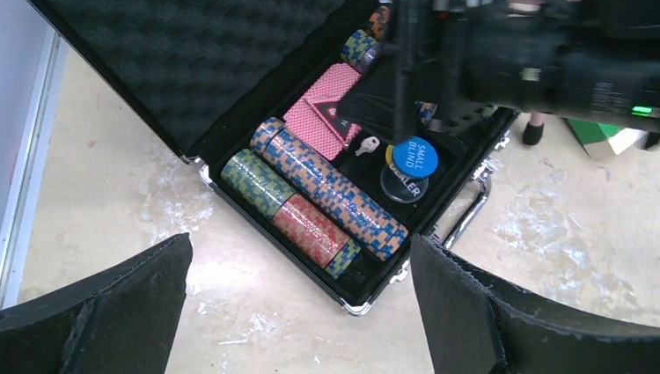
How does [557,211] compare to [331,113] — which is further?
[557,211]

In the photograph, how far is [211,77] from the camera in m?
0.341

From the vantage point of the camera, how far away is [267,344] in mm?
363

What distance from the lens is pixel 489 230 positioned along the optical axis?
1.355ft

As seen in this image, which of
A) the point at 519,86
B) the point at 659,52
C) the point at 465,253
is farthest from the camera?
the point at 465,253

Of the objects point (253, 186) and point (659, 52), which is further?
point (253, 186)

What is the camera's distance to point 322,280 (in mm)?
348

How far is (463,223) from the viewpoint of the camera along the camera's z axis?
1.318ft

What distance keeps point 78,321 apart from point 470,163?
0.374m

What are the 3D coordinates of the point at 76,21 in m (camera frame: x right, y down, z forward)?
(-0.163, -0.106, 0.234)

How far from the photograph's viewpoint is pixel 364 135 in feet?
1.375

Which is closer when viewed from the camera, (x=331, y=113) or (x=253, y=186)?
(x=253, y=186)

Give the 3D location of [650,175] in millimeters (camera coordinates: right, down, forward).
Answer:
(377, -13, 448)

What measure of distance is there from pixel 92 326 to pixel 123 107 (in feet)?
1.291

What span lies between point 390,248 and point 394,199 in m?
0.063

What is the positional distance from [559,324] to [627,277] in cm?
45.0

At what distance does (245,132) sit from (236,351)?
212 millimetres

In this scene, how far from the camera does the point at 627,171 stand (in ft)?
1.467

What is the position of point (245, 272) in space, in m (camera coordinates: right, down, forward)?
(-0.085, 0.085, 0.378)

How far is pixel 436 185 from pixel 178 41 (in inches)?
10.95

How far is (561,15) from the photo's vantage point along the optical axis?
20.6 cm

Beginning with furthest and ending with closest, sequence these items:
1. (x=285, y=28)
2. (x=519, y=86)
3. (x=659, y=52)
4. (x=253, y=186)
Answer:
(x=285, y=28), (x=253, y=186), (x=519, y=86), (x=659, y=52)

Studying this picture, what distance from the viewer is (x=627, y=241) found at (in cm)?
42.4
